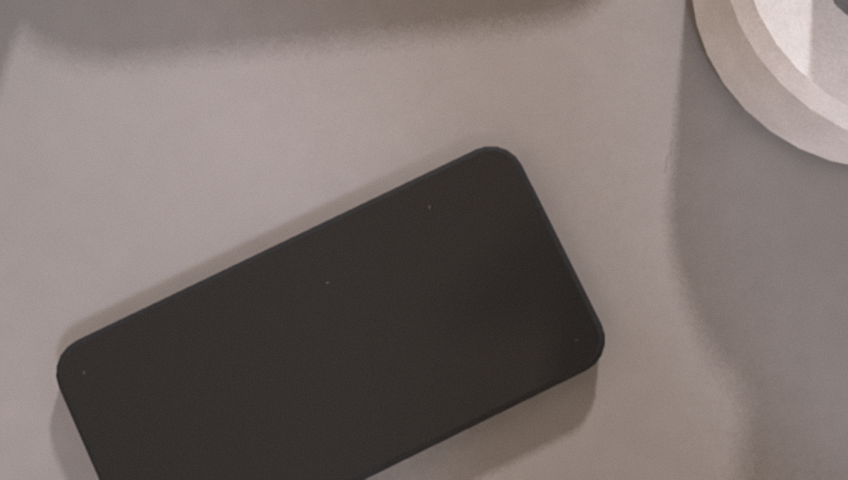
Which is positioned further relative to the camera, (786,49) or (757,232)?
(757,232)

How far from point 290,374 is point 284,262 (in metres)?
0.03

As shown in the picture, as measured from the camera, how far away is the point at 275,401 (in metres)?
0.25

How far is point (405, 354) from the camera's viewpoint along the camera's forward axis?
0.25 meters

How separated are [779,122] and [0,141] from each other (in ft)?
0.75

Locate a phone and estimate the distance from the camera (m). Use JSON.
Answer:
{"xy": [343, 340], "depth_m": 0.251}

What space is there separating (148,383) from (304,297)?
0.05m

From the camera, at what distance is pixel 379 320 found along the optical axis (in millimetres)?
252

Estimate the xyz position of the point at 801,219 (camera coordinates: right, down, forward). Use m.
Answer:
(0.112, -0.006, 0.262)

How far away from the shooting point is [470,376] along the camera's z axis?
0.820 ft

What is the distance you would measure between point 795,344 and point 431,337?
0.350ft

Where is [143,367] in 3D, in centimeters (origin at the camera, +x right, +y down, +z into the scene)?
(-7.9, 3.6, 25.1)

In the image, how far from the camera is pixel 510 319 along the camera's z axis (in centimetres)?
25.1

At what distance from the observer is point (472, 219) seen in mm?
254

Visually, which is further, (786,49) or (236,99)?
(236,99)

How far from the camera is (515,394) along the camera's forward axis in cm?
24.9

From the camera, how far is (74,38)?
269mm
